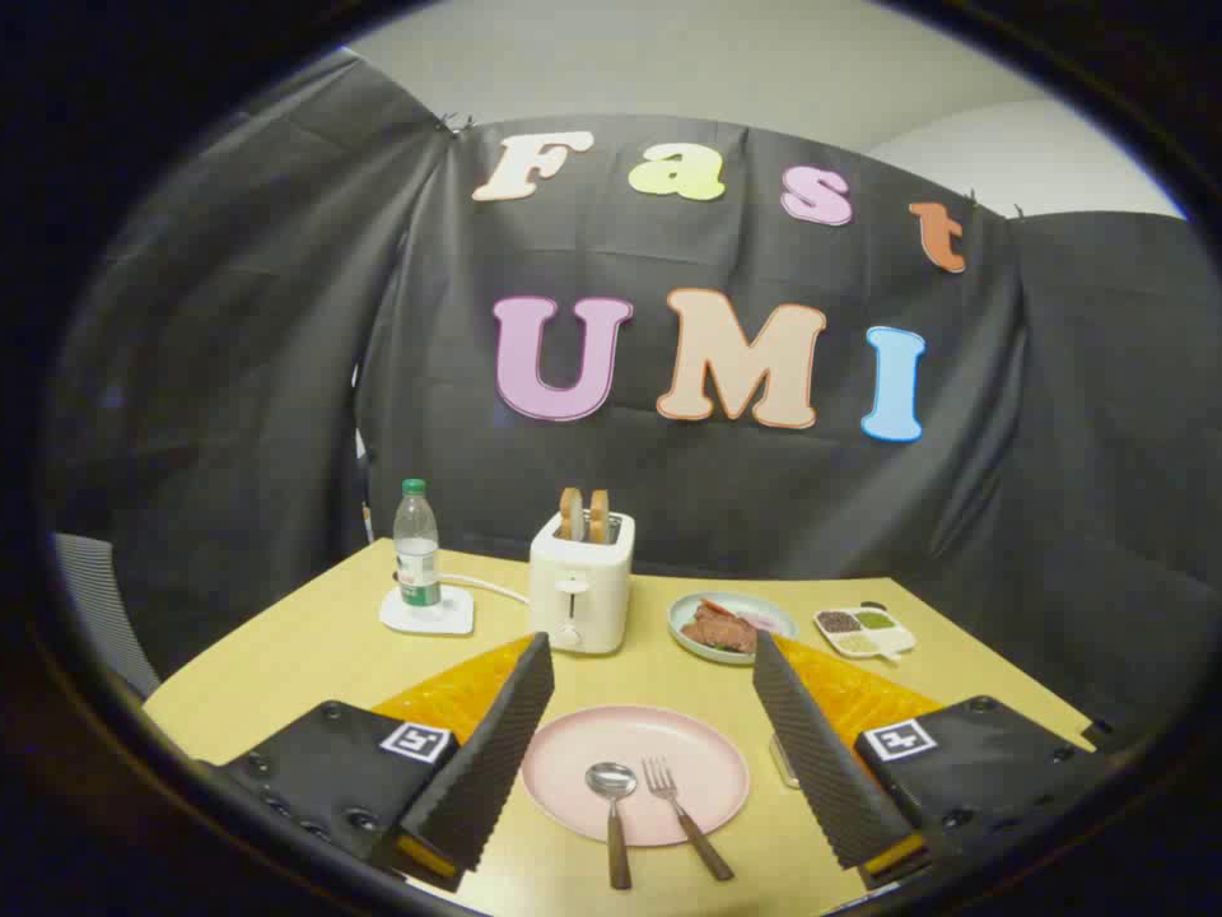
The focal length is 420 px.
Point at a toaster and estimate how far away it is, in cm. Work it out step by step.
Position in the image: (574, 568)
Endpoints: (529, 576), (630, 586)
Size in the image = √((630 − 529)² + (586 − 576)²) = 101 px
Actual size ≈ 12.4 cm
Distance = focal length × actual size ÷ size in the image = 420 × 12.4 ÷ 101 = 51.6 cm
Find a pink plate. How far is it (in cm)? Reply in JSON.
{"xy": [620, 734], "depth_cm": 34.8}
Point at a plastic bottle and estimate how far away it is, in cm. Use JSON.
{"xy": [416, 520], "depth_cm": 46.9}
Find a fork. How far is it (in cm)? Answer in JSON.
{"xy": [660, 778], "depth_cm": 29.0}
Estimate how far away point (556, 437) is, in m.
0.86
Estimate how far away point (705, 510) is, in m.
0.91
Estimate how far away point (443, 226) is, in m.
0.73
